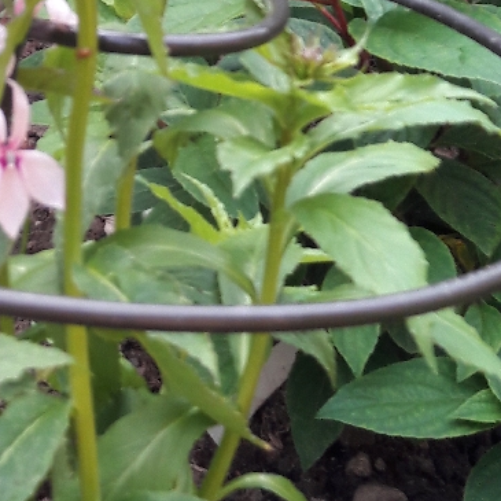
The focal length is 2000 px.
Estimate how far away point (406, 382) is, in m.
0.829
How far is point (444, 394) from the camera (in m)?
0.827
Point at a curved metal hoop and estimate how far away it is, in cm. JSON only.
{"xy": [150, 316], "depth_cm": 49.6}
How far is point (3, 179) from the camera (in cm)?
53.5
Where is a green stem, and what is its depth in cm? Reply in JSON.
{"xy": [258, 338], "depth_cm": 59.0}
